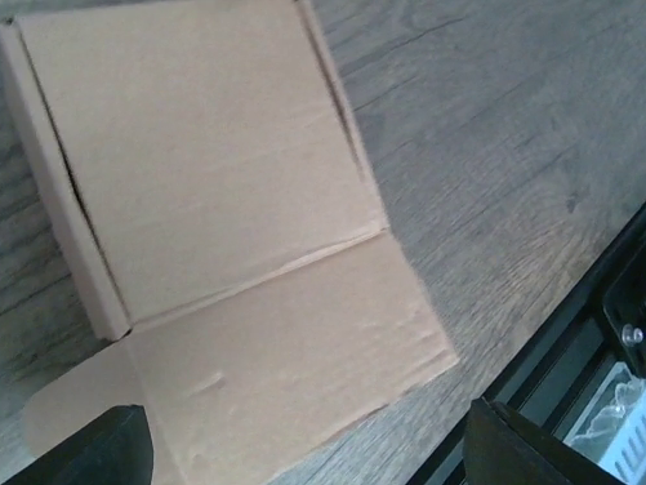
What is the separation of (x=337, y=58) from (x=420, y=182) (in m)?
0.09

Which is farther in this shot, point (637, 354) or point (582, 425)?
point (637, 354)

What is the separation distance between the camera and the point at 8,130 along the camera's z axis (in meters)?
0.20

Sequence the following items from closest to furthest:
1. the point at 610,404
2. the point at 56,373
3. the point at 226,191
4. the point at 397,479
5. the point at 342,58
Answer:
1. the point at 226,191
2. the point at 56,373
3. the point at 397,479
4. the point at 342,58
5. the point at 610,404

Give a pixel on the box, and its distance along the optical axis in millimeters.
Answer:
[197, 155], 166 millimeters

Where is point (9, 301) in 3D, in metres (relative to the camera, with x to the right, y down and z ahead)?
(-0.120, 0.022, 0.187)

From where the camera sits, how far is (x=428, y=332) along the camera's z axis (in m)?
0.19

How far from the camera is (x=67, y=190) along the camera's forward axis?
14.7 cm

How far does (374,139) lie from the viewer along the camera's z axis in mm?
285

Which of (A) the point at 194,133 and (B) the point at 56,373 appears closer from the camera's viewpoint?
(A) the point at 194,133

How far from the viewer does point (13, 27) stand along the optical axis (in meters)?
0.14

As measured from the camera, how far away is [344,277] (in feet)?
0.60

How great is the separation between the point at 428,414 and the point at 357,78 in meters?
0.19

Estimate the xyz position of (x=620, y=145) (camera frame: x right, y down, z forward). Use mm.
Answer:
(236, -77, 406)

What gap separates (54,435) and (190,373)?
0.05 meters

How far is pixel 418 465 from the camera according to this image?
266mm

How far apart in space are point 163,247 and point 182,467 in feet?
0.21

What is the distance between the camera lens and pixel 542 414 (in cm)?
31.2
